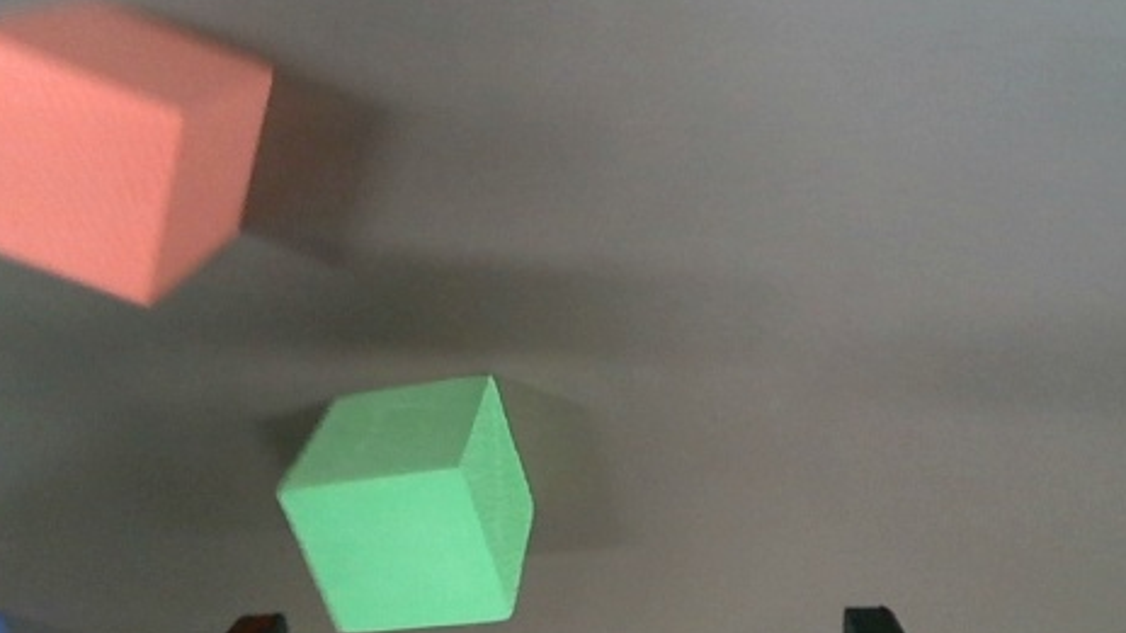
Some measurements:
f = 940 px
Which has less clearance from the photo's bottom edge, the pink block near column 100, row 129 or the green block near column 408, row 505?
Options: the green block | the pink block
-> the green block
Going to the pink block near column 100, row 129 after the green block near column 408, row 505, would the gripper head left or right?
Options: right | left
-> left
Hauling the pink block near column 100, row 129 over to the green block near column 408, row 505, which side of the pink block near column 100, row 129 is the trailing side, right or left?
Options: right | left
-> left
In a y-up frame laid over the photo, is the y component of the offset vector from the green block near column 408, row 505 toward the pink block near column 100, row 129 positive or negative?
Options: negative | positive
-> positive
